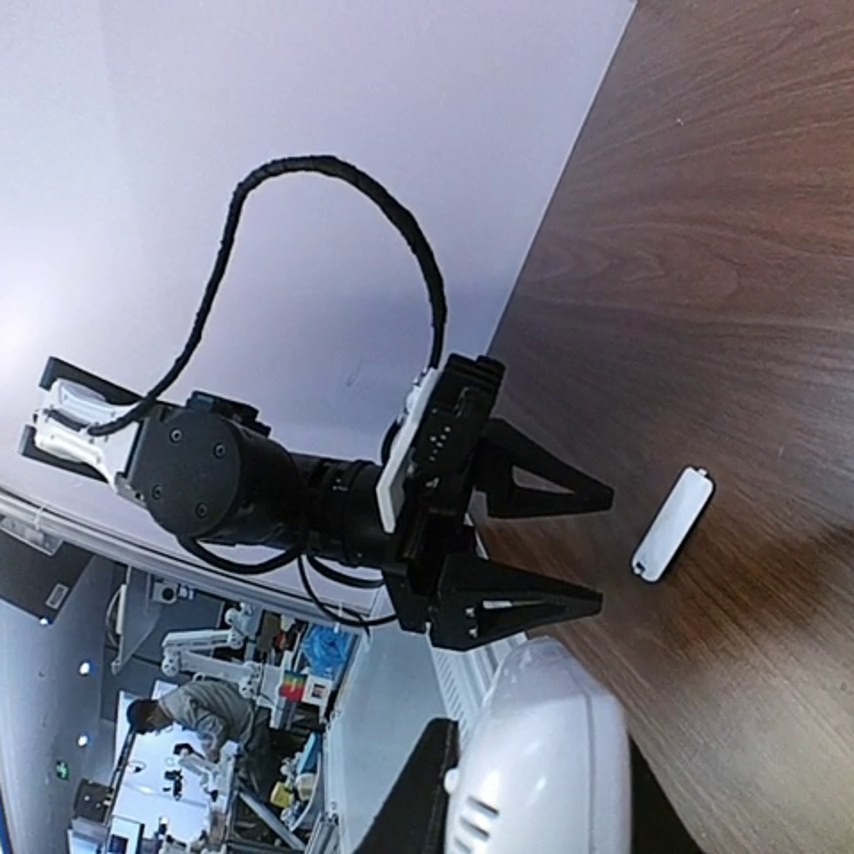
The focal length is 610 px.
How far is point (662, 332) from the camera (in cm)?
37.9
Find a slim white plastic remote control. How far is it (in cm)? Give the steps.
Location: (689, 498)
Edge pixels: (641, 576), (705, 471)
Size in pixels = sqrt((705 - 641)**2 + (576 - 471)**2) = 123 px
Actual size ~ 6.4 cm
Depth = focal length * actual size / size in pixels = 610 * 6.4 / 123 = 31.7 cm
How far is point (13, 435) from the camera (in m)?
0.667
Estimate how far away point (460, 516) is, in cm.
29.5
